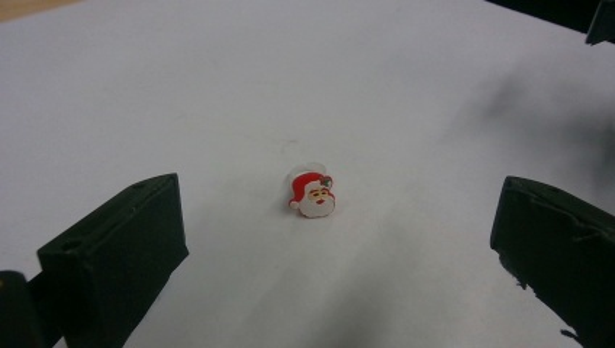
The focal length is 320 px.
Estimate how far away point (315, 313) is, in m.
0.13
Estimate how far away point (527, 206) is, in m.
0.07
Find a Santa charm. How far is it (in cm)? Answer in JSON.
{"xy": [312, 200], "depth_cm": 15.5}
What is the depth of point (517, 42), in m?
0.32
